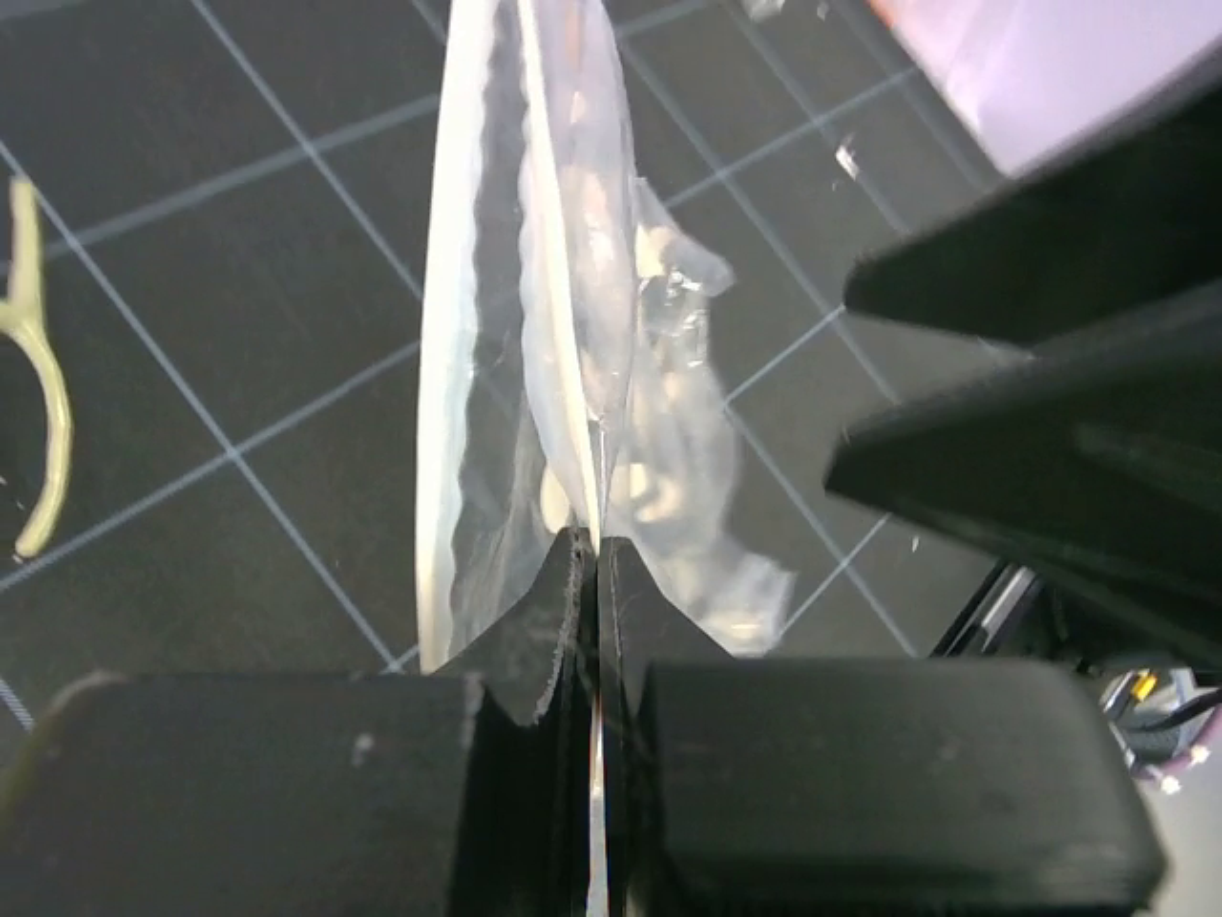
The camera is 32.1 centimeters above the work surface.
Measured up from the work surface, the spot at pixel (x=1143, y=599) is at 25.1 centimeters.
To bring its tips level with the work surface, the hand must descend 18.4 centimeters.
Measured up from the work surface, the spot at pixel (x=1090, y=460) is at 25.6 centimeters.
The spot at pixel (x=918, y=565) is 0.0 centimeters above the work surface.
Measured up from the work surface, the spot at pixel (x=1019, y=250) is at 22.7 centimeters.
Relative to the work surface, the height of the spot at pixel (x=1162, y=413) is 26.6 centimeters.
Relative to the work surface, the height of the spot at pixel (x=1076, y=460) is 25.4 centimeters.
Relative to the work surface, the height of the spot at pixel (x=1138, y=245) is 24.2 centimeters.
